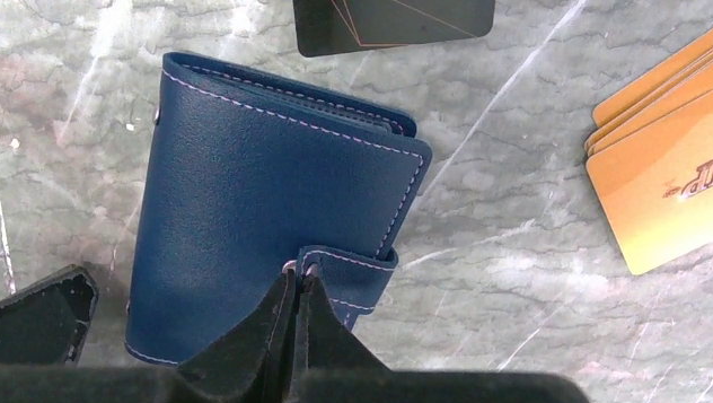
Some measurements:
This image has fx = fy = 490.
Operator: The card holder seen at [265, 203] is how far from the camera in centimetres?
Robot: The depth is 13.8 centimetres.
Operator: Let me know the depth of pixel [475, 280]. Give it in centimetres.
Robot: It's roughly 18.1 centimetres from the lens.
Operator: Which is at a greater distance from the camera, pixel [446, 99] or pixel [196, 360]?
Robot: Pixel [446, 99] is the more distant one.
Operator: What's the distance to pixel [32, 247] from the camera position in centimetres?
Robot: Around 15.8 centimetres.
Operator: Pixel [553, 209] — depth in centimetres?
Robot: 16.9 centimetres from the camera.
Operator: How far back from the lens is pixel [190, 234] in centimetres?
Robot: The camera is 14.0 centimetres from pixel [190, 234].
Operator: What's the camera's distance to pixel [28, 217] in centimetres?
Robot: 15.3 centimetres from the camera.
